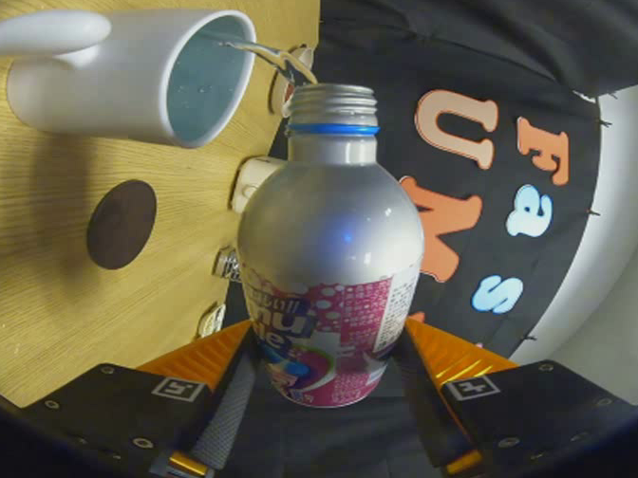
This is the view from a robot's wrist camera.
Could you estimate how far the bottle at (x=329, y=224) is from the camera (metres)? 0.088 m.
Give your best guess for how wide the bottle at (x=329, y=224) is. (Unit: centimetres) 6.2 cm.
